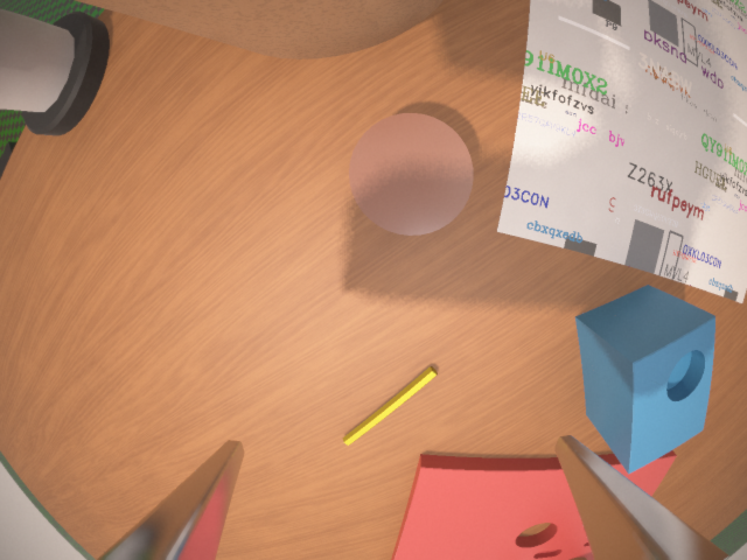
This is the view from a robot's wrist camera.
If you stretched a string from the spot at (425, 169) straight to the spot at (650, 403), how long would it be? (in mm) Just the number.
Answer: 139
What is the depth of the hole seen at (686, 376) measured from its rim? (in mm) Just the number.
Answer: 11
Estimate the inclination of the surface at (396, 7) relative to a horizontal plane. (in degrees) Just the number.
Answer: 79
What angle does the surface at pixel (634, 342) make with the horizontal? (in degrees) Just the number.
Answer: 90
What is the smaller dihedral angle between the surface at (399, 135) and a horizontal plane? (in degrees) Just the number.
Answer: 0
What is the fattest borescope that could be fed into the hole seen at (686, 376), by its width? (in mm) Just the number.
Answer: 26
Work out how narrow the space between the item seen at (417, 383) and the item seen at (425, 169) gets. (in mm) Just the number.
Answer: 70
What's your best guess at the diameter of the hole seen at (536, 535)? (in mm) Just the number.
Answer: 34
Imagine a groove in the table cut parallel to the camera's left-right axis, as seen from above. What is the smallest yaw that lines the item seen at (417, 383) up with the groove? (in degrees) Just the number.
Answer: 47
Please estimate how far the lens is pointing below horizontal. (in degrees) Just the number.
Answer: 76
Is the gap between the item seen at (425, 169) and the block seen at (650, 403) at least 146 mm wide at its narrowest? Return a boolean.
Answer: false
